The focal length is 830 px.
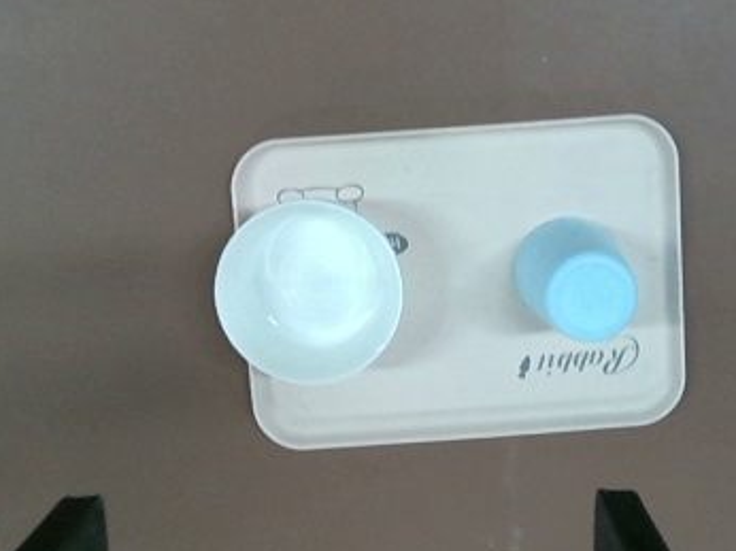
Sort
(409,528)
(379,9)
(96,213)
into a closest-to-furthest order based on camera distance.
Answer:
(379,9) → (96,213) → (409,528)

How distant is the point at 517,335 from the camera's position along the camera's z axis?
0.584 m

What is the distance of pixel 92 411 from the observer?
0.610 m

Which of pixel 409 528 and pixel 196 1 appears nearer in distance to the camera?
pixel 196 1

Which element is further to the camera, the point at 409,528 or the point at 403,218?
the point at 409,528

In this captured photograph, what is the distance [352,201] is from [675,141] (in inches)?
8.92

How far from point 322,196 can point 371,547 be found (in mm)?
261

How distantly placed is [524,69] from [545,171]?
0.071 metres

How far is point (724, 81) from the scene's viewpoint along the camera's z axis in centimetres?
54.2

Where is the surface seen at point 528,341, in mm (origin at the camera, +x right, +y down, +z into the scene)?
(114, 46, 584)

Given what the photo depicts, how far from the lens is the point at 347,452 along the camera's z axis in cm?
60.9

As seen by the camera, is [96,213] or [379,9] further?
[96,213]

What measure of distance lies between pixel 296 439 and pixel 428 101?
0.258 meters

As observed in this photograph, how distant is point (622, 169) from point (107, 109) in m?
0.355

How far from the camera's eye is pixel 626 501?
0.145 m

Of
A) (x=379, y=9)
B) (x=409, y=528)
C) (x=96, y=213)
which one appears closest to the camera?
(x=379, y=9)

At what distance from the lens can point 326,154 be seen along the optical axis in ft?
1.844

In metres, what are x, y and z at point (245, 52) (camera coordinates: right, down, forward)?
(-0.083, -0.152, 0.551)

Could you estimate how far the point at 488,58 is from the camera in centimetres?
54.5

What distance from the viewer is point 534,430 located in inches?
23.53

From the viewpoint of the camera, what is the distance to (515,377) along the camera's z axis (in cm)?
59.0

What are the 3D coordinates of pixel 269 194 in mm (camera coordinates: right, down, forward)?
(-68, -56, 570)

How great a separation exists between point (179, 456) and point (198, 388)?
53 mm
